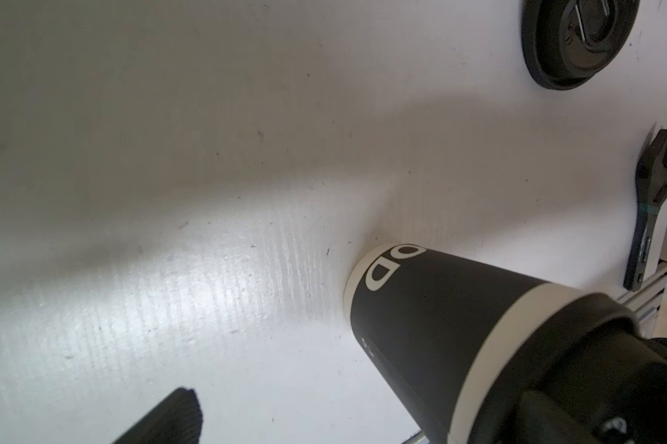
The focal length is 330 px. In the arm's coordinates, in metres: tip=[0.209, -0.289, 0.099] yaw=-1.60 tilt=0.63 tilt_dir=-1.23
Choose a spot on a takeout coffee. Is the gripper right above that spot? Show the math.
Takeout coffee: pixel (426, 327)
Going straight down, the gripper lands at: (255, 293)
Offset right in the image: about 0.046 m
Offset up in the image: about 0.001 m
Image right, in the arm's axes = (cos(yaw), sin(yaw)) = (cos(-1.60), sin(-1.60)) = (-0.029, -1.000)
Image up, in the arm's axes = (-sin(yaw), cos(yaw)) = (1.000, -0.029)
Move = offset right * image right + offset up * image up = 0.046 * (-0.029, -1.000) + 0.001 * (1.000, -0.029) = (0.000, -0.046) m
Goal = tip + move = (0.209, -0.289) + (0.000, -0.046) = (0.209, -0.335) m
Distance to move = sqrt(0.000^2 + (-0.046)^2) = 0.046 m
Lined up (within 0.02 m)? 0.046 >= 0.02, so no
